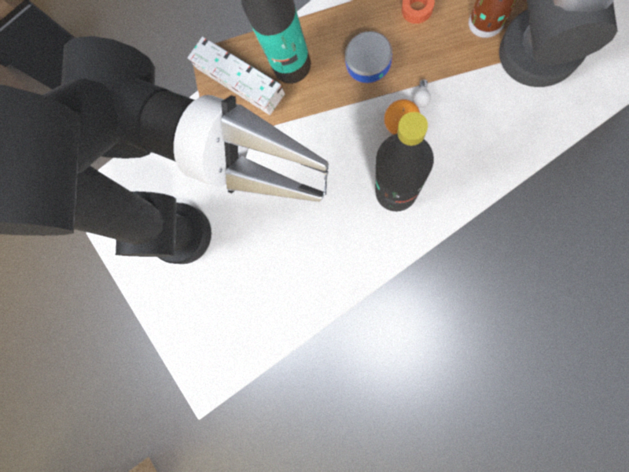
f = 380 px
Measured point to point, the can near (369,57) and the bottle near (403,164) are 32.4 centimeters apart.
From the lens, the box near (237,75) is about 72.0 centimeters away.
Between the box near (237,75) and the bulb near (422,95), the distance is 34.4 centimeters.
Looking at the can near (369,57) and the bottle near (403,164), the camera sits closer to the bottle.
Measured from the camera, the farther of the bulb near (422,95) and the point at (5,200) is the bulb near (422,95).
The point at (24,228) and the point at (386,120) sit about 54.7 centimeters from each other.
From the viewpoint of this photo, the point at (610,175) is 147.8 centimeters away.
